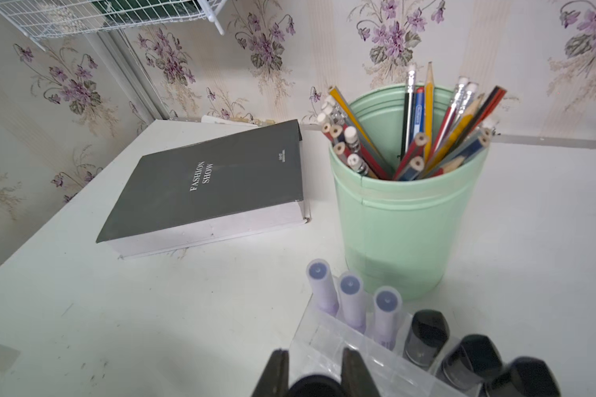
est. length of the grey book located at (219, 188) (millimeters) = 265
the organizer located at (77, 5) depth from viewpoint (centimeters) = 28
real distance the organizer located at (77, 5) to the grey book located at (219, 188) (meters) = 0.23
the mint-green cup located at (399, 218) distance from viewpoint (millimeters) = 167
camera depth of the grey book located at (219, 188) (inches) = 14
